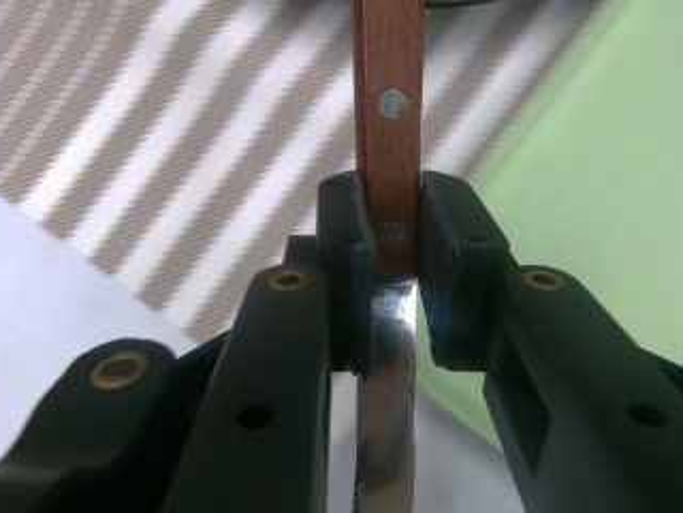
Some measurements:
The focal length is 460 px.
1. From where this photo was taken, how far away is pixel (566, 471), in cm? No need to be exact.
Approx. 5 cm
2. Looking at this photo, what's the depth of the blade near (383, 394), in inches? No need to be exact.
Approx. 4 in
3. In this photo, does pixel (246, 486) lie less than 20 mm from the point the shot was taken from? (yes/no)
No
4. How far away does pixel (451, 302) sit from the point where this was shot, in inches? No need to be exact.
Approx. 3 in
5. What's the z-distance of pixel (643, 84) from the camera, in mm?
Approx. 159 mm
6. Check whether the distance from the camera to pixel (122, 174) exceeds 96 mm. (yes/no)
Yes
